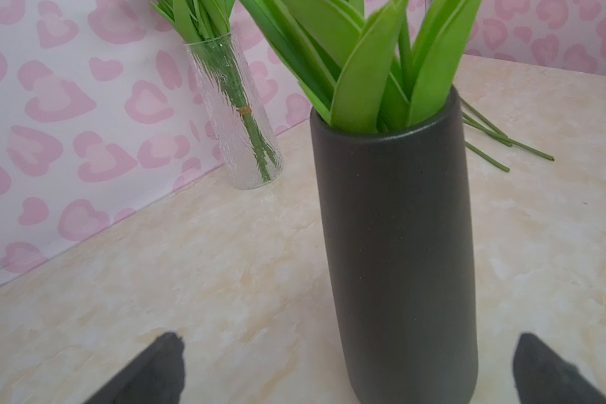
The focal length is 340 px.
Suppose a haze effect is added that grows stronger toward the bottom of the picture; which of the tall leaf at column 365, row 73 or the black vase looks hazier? the black vase
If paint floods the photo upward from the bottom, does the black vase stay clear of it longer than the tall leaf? no
